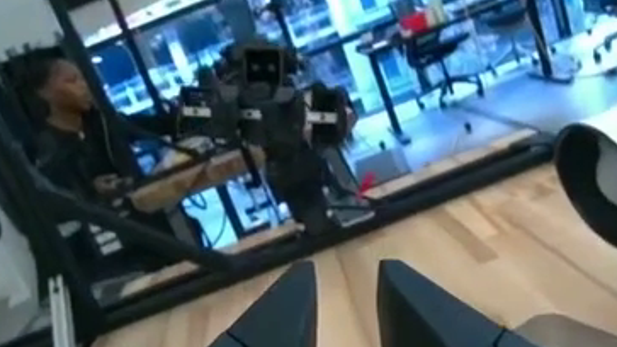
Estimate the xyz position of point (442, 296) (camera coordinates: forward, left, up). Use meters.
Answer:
(0.088, -0.021, -0.020)

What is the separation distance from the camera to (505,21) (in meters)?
4.365

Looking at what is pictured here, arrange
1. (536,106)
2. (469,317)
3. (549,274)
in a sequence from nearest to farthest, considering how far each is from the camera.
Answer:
(469,317), (549,274), (536,106)

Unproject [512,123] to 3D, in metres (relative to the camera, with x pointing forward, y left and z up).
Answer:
(3.759, -1.375, 0.336)

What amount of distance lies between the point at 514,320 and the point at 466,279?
0.095m

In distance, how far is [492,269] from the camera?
0.578 m

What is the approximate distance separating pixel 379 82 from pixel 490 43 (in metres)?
0.926

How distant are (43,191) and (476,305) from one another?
57.8cm

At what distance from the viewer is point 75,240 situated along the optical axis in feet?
2.598

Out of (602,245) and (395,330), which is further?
(602,245)

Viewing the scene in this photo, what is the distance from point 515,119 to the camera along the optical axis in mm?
3793

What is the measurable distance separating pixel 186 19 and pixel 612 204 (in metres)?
3.857

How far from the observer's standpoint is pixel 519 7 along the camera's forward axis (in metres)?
4.350

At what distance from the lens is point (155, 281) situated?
90.4 centimetres

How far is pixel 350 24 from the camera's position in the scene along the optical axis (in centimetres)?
423.0

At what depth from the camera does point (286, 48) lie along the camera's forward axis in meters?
0.619

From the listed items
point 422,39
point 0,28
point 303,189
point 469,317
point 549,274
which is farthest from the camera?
point 422,39

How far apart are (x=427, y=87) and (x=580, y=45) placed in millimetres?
1243

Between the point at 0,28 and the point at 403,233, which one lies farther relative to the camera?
the point at 0,28

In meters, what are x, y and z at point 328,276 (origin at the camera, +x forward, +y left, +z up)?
(0.712, -0.026, -0.133)

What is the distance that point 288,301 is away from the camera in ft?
0.275

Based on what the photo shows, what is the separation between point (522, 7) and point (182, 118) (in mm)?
4325
